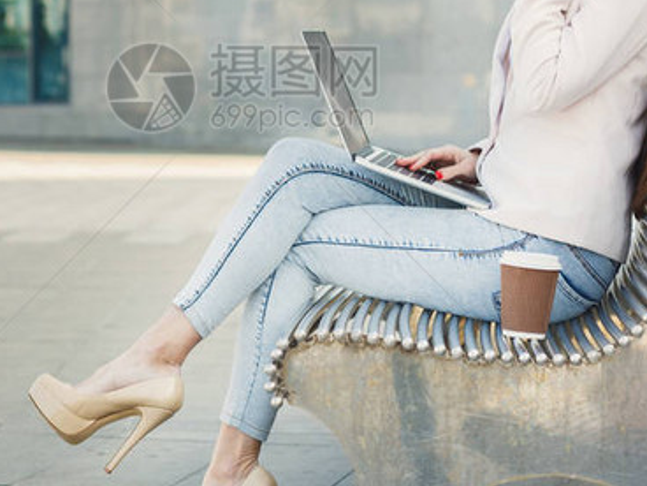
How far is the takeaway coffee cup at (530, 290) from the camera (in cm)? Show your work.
Endpoints: (530, 252), (530, 340)
Physical size ≈ 14.6 cm
Size in pixels = 340 - 252 = 88 px
Focal length ≈ 1560 px
Depth = focal length × physical size / size in pixels = 1560 × 14.6 / 88 = 258.8 cm
